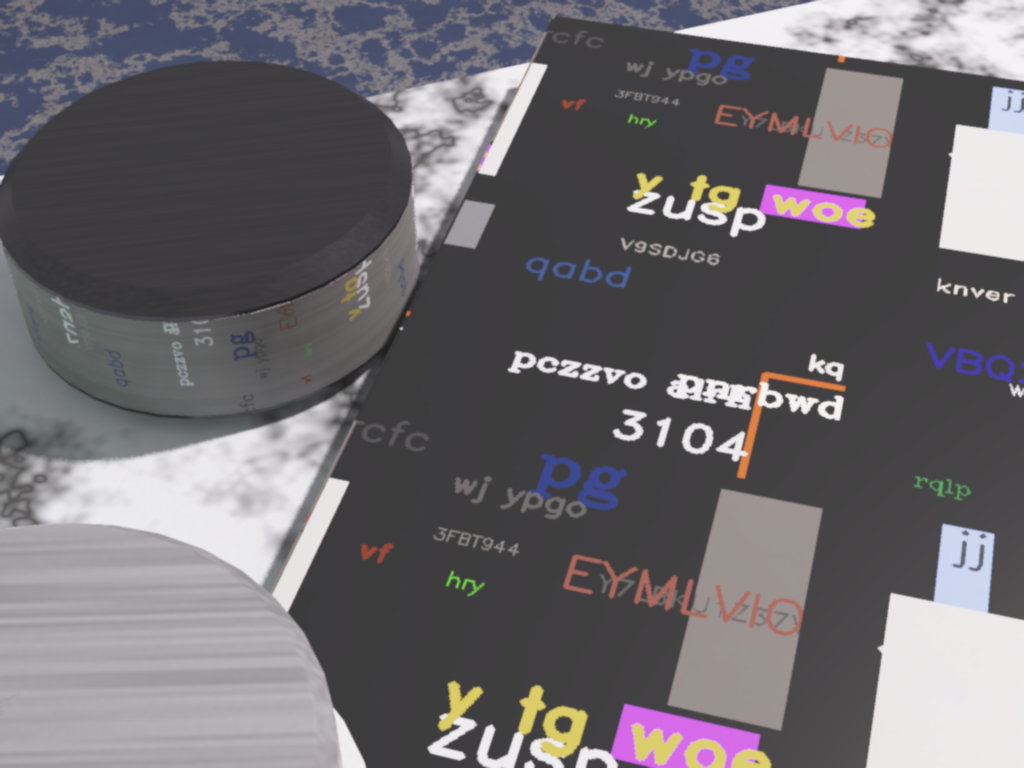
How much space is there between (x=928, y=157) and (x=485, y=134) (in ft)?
0.351

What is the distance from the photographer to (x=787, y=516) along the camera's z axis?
0.904 feet

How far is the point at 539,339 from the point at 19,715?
16.8 centimetres

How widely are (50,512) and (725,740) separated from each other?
0.139m

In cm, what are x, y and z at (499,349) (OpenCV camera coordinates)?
(-0.2, -0.7, 30.7)

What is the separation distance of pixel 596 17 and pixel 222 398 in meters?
1.923

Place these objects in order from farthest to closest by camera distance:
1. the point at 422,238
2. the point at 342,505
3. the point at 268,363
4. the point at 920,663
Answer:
the point at 422,238 → the point at 268,363 → the point at 342,505 → the point at 920,663

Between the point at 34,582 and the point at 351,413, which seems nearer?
the point at 34,582

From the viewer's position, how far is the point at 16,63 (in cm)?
209.7

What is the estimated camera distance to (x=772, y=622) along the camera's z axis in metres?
0.259

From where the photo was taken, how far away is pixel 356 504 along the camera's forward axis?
27.9 centimetres

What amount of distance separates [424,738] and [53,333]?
0.122m

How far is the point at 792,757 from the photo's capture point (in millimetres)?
241

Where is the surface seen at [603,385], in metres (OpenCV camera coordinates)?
(0.017, 0.000, 0.299)

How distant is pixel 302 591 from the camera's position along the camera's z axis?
0.265m

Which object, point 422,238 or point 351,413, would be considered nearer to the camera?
point 351,413

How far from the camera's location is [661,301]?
1.037ft

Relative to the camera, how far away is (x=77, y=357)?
31.3 centimetres

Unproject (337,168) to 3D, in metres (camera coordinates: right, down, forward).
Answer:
(-0.035, -0.044, 0.323)

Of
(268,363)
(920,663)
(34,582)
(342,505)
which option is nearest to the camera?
(34,582)

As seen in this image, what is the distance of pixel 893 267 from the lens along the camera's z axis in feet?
1.059

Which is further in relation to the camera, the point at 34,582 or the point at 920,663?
the point at 920,663
